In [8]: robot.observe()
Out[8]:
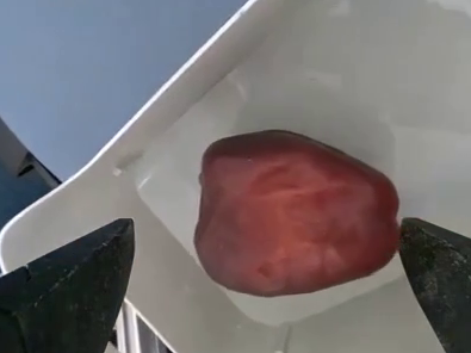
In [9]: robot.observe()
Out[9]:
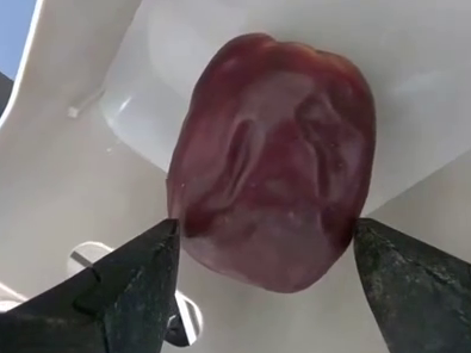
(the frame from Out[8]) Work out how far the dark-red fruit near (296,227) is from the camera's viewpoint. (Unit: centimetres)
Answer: Approximately 12.2 centimetres
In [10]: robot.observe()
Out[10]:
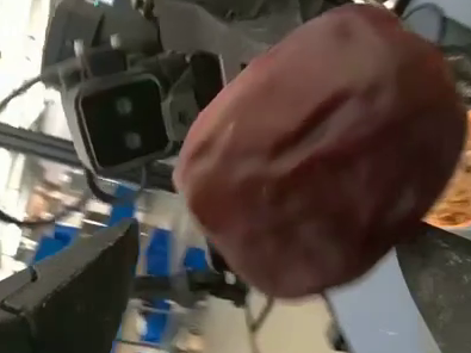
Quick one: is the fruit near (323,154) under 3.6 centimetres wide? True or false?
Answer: False
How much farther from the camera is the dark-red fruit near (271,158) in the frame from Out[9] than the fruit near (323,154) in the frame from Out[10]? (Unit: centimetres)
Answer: 2.2 centimetres
